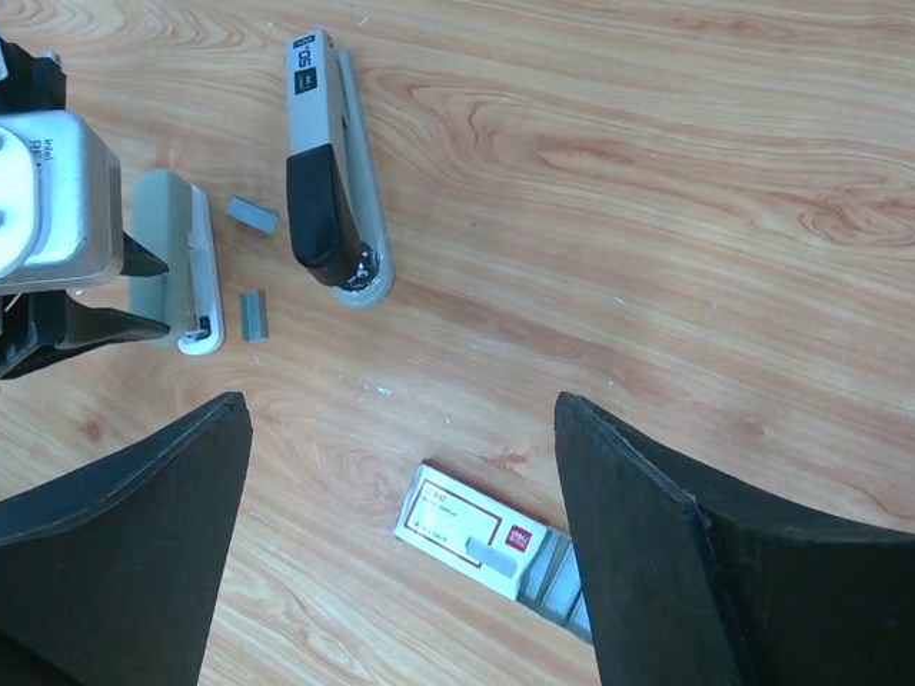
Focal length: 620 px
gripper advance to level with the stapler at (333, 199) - 15 cm
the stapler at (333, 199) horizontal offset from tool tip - left 3 cm
